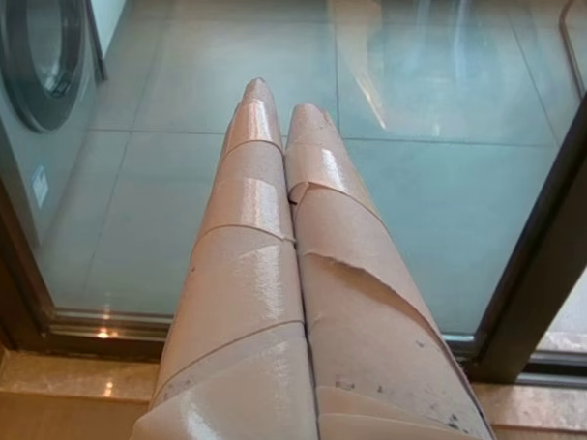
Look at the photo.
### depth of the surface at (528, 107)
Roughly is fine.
It's about 0.80 metres away.

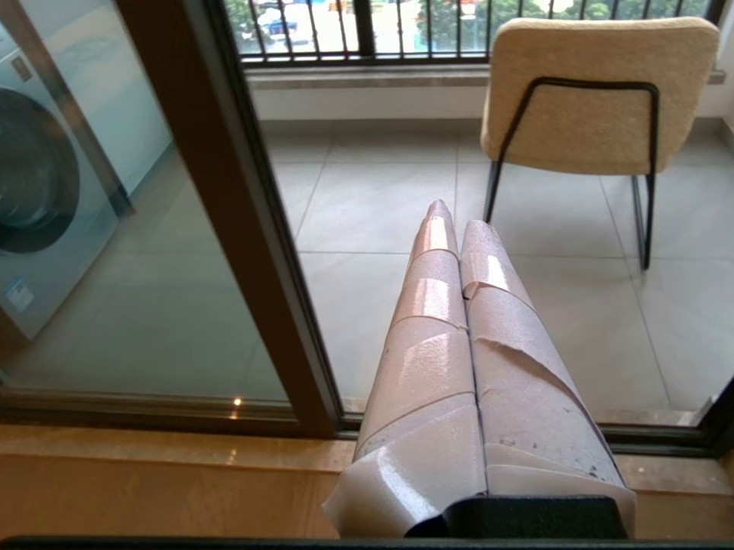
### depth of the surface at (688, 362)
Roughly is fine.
It's about 1.35 metres away.

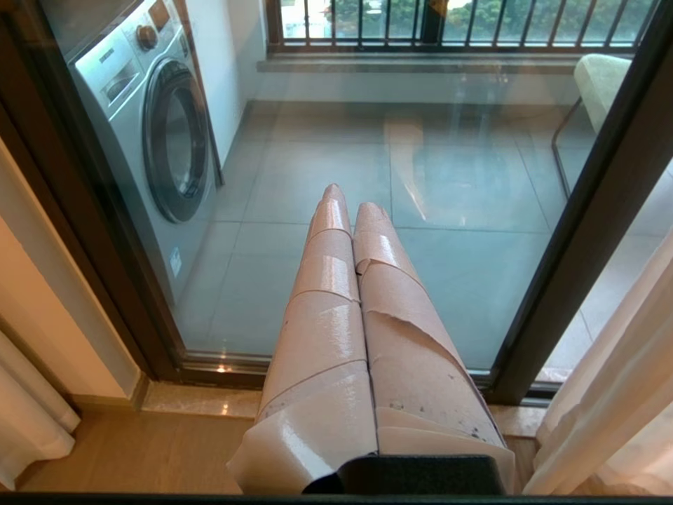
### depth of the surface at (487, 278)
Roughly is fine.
It's about 0.94 metres away.

